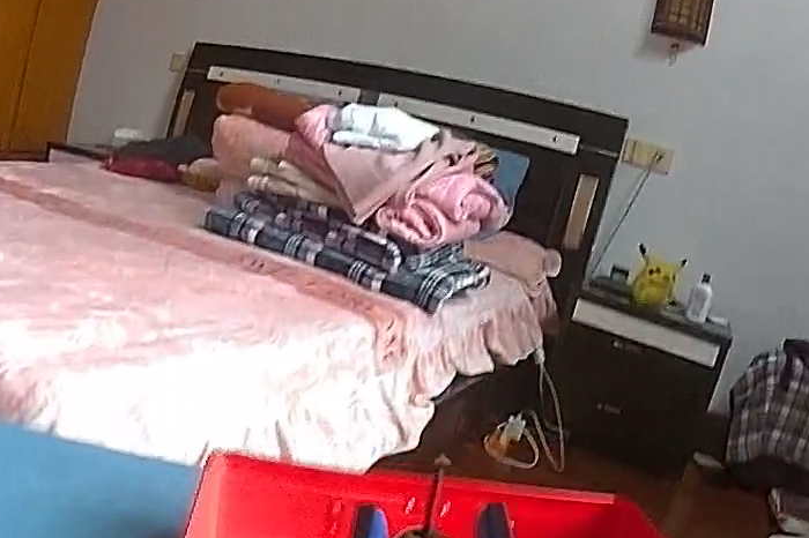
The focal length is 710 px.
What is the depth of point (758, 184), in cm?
215.7
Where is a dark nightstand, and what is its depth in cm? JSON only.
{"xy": [633, 371], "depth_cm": 201.4}
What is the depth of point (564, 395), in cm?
209.6
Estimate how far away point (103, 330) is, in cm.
78.2
